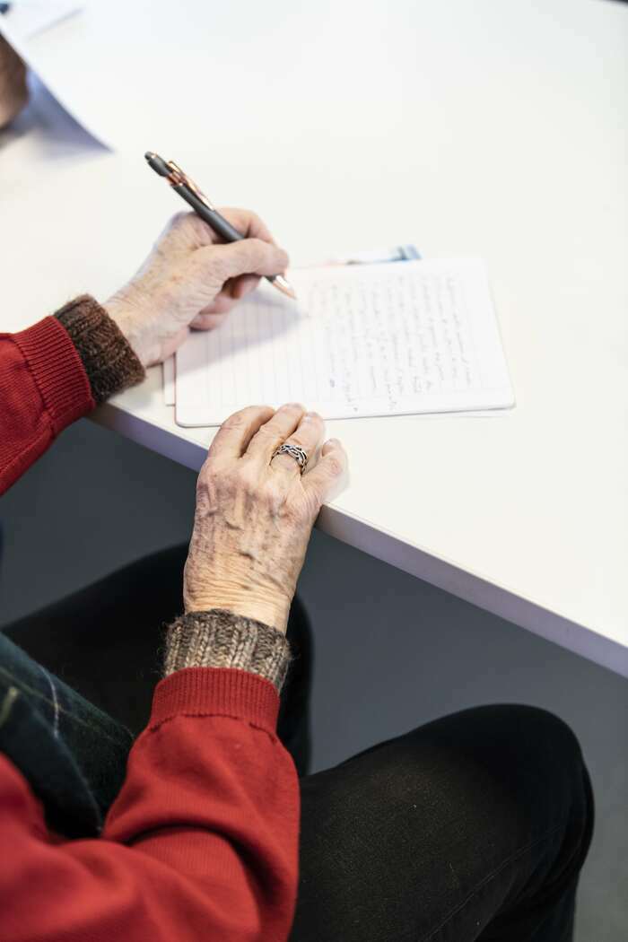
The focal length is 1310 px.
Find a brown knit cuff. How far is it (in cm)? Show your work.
Location: (226, 644)
Edge pixels: (166, 636), (289, 654)
Size in the image = √((289 - 166)² + (654 - 636)²) = 124 px
Real size ≈ 6.9 cm
Distance from the camera = focal length × real size / size in the image = 1310 × 6.9 / 124 = 72.9 cm
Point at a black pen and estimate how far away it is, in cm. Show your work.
Location: (206, 209)
Edge pixels: (148, 151), (295, 298)
Size in the image = √((295 - 148)² + (298 - 151)²) = 208 px
Real size ≈ 13.3 cm
Distance from the camera = focal length × real size / size in the image = 1310 × 13.3 / 208 = 83.8 cm
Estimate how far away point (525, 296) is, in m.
0.860
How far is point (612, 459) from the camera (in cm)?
78.0
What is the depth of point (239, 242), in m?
0.843
